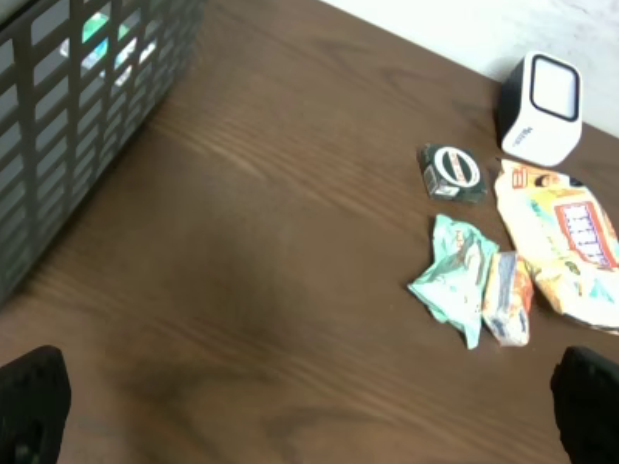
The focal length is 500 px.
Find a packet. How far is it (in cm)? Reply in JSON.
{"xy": [556, 220], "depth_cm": 55.2}
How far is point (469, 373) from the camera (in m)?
0.437
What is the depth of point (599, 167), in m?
0.697
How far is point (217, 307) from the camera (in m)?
0.398
